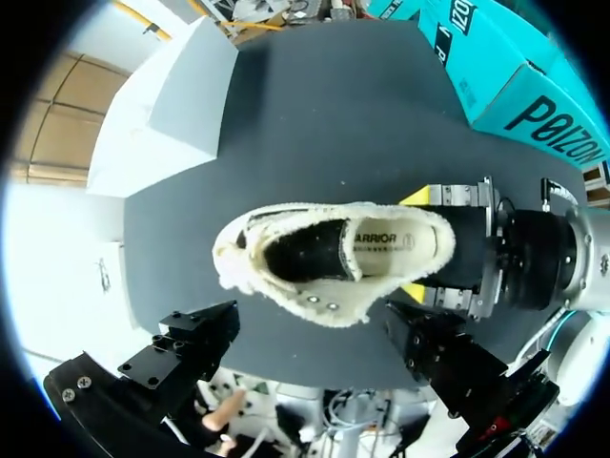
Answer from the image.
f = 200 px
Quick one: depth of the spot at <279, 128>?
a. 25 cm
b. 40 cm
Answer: a
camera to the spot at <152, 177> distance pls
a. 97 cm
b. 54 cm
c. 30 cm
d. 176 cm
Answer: c
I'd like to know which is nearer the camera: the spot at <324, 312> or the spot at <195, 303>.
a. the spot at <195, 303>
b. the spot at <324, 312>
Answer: b
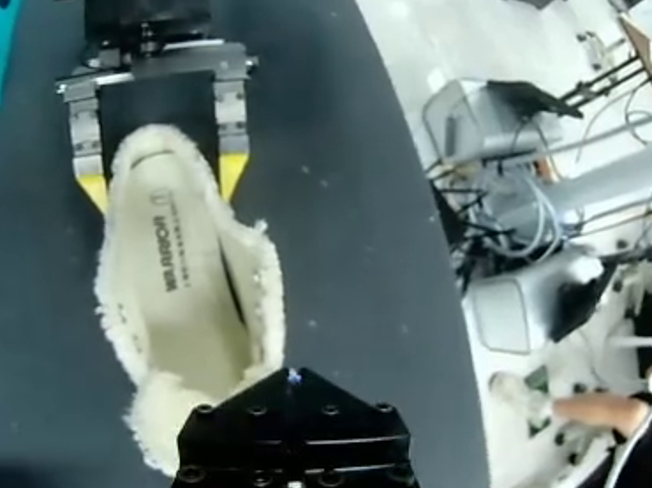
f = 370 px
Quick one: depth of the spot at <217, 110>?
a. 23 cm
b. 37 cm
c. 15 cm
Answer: a
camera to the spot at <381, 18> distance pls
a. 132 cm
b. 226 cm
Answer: a
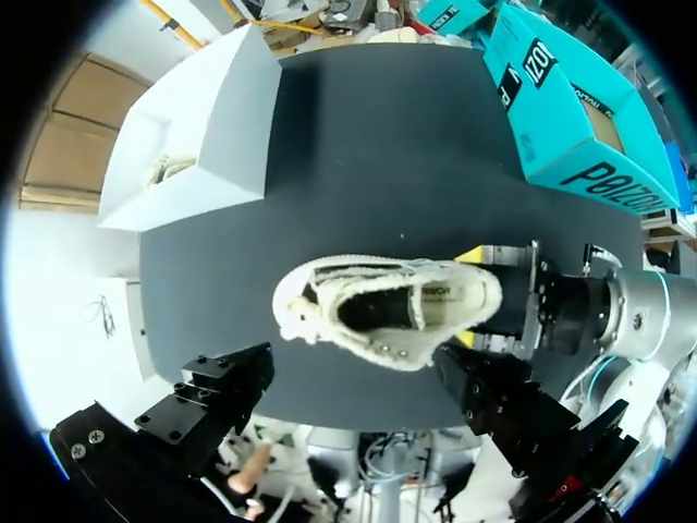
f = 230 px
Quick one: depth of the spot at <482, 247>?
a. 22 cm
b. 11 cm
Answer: a
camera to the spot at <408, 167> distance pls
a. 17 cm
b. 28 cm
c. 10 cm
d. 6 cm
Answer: b
